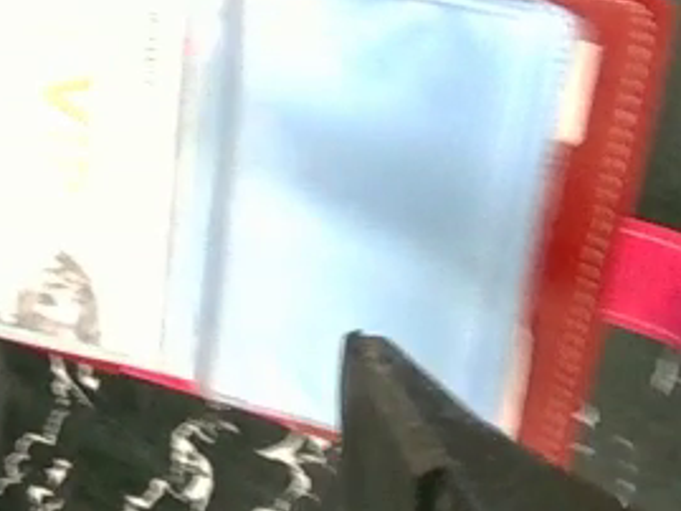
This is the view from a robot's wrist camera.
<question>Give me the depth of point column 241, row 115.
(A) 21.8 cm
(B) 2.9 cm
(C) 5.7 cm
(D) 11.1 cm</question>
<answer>A</answer>
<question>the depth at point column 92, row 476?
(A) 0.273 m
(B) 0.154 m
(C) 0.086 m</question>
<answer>A</answer>
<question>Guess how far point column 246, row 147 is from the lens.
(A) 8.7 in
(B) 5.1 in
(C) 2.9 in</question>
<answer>A</answer>
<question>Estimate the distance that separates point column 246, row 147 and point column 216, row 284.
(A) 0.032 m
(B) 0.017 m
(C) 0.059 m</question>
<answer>A</answer>
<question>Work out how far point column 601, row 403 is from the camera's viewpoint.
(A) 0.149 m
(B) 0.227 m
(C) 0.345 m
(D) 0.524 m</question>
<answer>B</answer>
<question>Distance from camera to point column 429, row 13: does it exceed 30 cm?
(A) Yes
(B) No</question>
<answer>B</answer>
